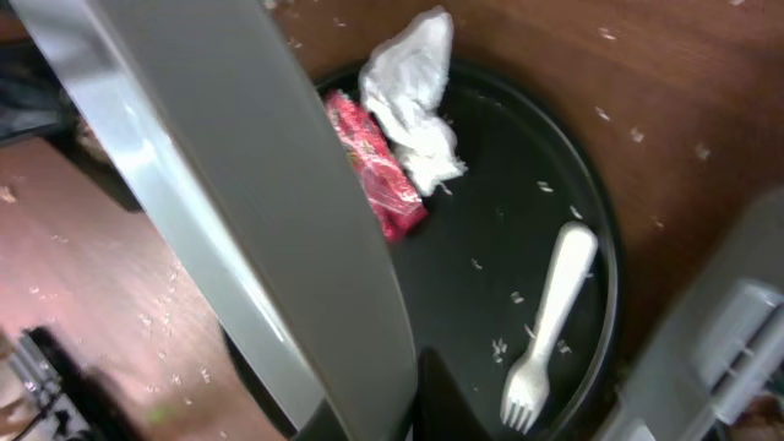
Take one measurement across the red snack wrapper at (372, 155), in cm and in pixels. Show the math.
Real span ≈ 13.0 cm
Edges: (344, 94), (408, 230)
Apparent span = sqrt((408 - 344)^2 + (230 - 94)^2) = 150 px
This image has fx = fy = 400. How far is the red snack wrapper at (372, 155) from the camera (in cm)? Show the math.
Depth = focal length * real span / apparent span = 400 * 13.0 / 150 = 34.7 cm
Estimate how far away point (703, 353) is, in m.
0.212
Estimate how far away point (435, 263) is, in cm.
33.1
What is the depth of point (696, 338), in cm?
22.6
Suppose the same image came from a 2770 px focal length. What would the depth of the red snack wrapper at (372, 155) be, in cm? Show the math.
Depth = focal length * real span / apparent span = 2770 * 13.0 / 150 = 240.1 cm
